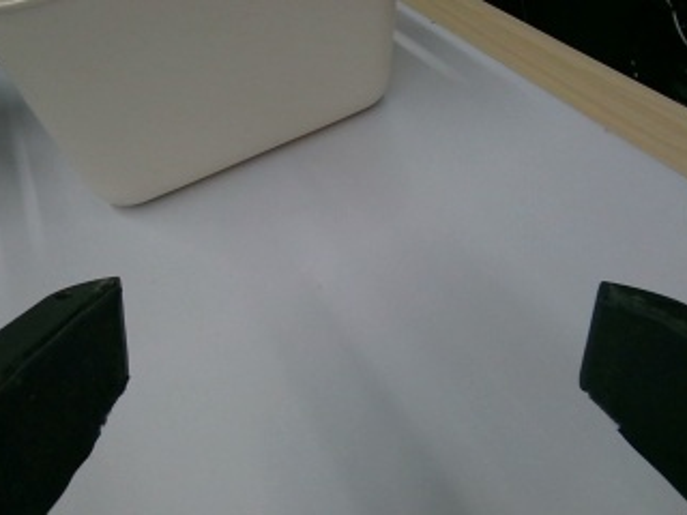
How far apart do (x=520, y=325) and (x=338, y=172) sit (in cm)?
15.9

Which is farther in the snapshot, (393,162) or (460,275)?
(393,162)

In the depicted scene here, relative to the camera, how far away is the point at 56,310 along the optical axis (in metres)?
0.072

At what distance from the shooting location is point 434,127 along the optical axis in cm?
36.2

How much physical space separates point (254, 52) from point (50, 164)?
0.206 m

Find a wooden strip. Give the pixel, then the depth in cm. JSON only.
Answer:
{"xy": [593, 97], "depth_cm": 41.4}

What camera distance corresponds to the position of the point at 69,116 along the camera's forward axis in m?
0.248

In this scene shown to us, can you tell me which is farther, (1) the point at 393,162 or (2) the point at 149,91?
(1) the point at 393,162

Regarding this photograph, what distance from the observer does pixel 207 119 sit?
293 mm

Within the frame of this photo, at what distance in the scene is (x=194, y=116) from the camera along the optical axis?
0.286 m

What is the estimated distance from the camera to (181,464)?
0.218 metres

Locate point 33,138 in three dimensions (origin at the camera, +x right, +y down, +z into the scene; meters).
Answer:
(-0.267, -0.103, 0.380)

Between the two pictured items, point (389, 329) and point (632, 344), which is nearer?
point (632, 344)

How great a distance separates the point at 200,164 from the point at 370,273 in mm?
140

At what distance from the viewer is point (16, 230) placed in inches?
12.41

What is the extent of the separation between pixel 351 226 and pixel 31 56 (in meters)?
0.198

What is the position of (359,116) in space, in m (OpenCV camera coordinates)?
(0.012, -0.112, 0.374)

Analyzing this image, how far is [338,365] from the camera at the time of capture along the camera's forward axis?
0.247 meters
